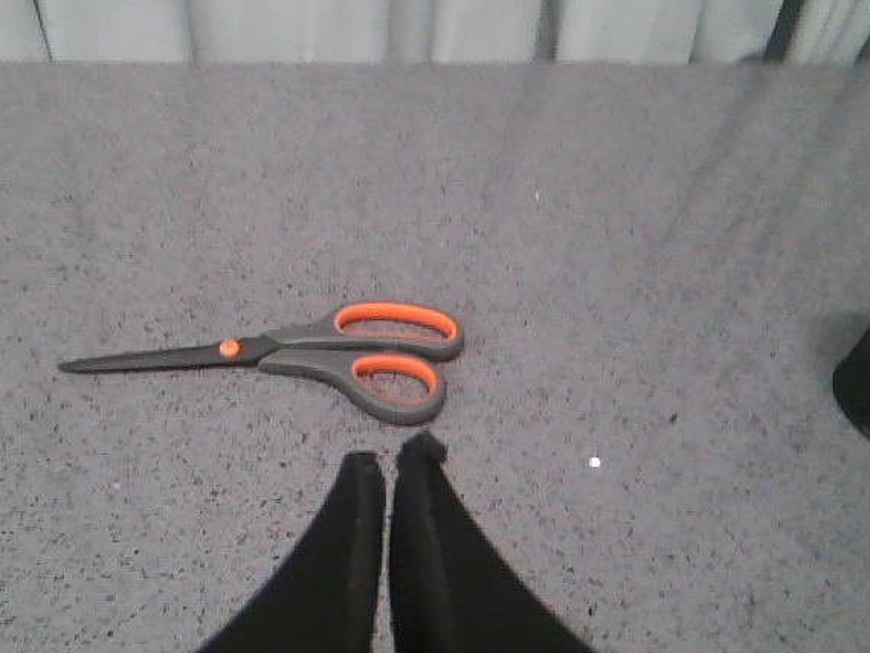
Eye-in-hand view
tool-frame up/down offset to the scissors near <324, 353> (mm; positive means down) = 90
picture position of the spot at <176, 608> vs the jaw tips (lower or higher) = lower
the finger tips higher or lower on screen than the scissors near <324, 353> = lower
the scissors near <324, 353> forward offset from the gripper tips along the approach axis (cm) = 25
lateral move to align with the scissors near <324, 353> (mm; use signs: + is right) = -30
